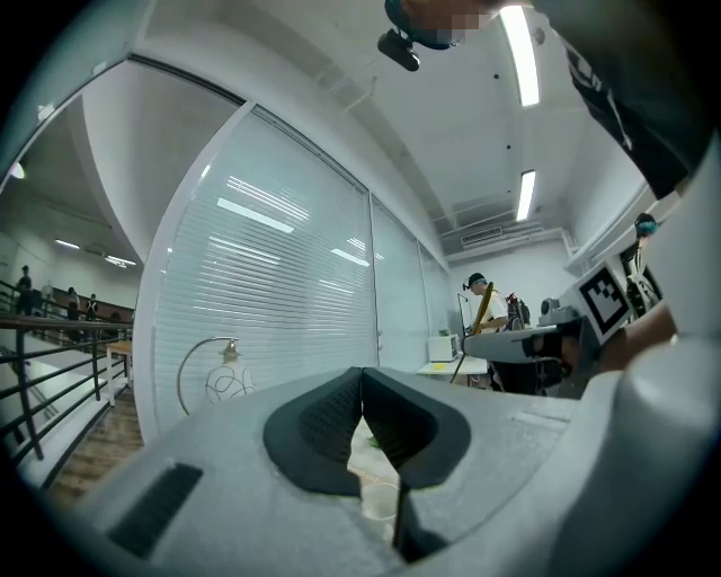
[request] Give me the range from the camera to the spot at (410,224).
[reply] About 205cm.
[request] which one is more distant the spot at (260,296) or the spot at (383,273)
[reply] The spot at (383,273).
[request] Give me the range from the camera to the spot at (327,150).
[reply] About 100cm.
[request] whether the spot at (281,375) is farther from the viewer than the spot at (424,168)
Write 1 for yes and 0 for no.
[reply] 0
